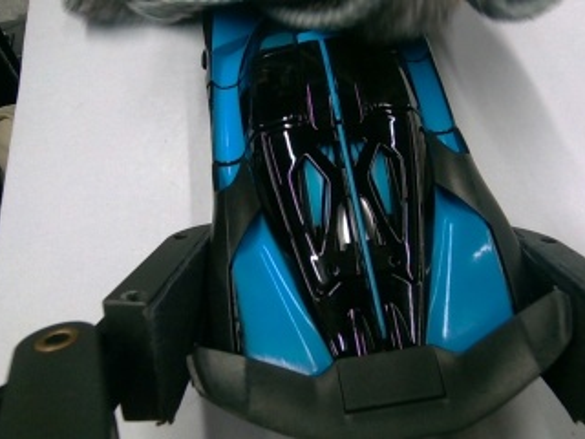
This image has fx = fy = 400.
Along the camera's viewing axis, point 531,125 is 124 millimetres out.
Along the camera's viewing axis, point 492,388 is 56 millimetres out.
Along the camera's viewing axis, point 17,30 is 1201 millimetres out.
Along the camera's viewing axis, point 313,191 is 80 millimetres out.
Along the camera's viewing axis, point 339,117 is 86 millimetres out.
